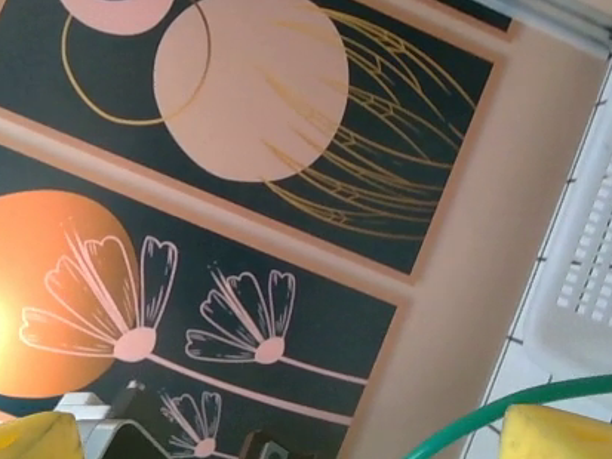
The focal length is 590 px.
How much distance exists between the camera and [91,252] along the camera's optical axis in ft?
2.363

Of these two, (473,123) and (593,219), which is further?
(473,123)

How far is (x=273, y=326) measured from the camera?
75.3 cm

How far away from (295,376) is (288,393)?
0.075ft

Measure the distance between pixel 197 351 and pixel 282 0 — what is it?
0.464 metres

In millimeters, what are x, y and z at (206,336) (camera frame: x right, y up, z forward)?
(-127, -136, 741)

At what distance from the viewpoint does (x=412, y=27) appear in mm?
775

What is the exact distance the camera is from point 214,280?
2.436 ft

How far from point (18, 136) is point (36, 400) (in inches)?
12.95

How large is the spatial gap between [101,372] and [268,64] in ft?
1.461

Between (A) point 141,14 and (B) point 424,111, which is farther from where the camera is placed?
(B) point 424,111

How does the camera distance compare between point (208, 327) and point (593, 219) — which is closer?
point (593, 219)

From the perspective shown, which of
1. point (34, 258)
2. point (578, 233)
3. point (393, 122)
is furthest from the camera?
point (393, 122)

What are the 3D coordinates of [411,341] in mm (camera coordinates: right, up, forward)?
(137, -146, 774)

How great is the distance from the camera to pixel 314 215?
0.760m

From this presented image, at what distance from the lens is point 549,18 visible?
78.2 centimetres

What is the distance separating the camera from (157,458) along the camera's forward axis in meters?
0.177

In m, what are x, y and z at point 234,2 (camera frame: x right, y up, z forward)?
(-0.091, 0.292, 0.742)

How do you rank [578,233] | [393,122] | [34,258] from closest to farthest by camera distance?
1. [578,233]
2. [34,258]
3. [393,122]

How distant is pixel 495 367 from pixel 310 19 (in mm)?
491

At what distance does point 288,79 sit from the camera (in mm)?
754

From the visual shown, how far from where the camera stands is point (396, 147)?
77.4cm

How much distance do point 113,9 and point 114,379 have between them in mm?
467
